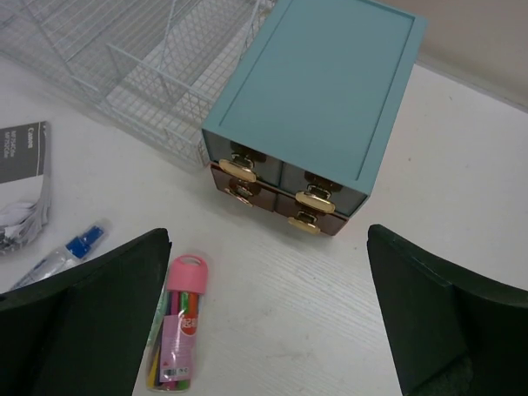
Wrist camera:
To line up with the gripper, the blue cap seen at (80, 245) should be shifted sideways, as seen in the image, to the right.
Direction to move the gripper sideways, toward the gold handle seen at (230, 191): left.
